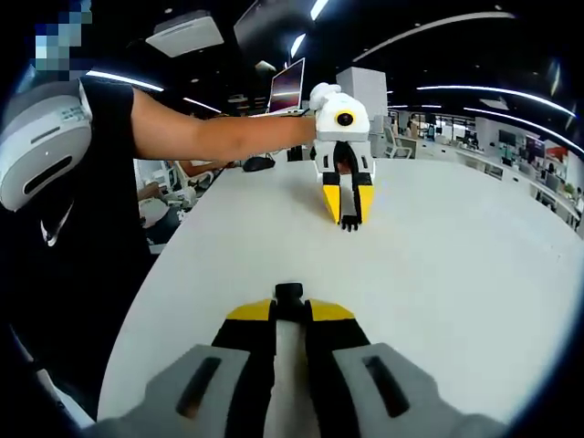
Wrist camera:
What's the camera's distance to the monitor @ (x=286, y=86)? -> about 73.4 centimetres
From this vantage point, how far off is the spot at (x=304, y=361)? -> about 8.8 centimetres
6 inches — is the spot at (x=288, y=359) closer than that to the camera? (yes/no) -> yes
